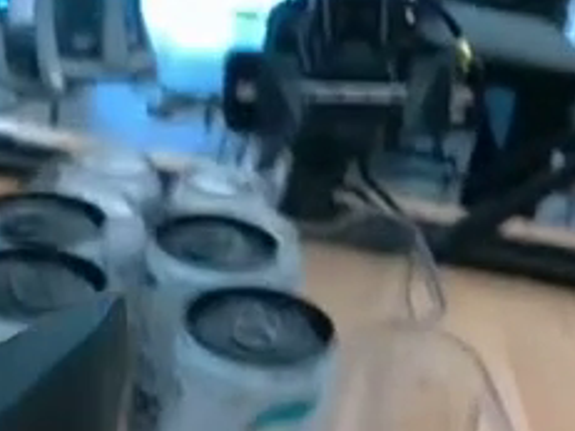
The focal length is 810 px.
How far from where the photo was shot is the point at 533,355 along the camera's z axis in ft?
2.115

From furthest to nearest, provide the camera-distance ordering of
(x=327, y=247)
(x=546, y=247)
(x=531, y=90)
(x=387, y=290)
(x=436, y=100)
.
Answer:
(x=531, y=90) → (x=546, y=247) → (x=327, y=247) → (x=387, y=290) → (x=436, y=100)

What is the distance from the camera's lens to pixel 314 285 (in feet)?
2.282

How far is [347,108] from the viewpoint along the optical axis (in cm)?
59.0

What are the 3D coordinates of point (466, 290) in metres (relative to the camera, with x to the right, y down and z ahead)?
(0.164, 0.068, 0.738)

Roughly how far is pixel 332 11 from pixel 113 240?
0.301 m

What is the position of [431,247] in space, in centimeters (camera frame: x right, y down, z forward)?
(14.2, 3.1, 79.3)

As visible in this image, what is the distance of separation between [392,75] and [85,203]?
298mm

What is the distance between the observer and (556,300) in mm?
754

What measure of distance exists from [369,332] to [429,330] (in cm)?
5.4

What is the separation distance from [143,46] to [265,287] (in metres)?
2.885

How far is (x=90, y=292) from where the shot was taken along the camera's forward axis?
0.951 feet

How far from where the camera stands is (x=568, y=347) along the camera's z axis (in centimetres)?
66.4

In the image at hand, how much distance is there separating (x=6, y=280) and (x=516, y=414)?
392mm

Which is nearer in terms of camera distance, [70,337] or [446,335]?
[70,337]

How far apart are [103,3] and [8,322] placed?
2.870 meters

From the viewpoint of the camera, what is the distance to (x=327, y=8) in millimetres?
583

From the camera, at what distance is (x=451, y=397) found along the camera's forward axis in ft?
1.853

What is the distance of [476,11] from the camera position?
1.680m

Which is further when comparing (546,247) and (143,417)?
(546,247)

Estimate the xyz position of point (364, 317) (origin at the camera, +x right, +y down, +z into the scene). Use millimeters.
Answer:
(63, 82, 658)

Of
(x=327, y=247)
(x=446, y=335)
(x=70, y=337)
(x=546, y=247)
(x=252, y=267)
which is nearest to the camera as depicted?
(x=70, y=337)

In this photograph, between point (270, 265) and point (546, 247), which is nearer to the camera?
point (270, 265)
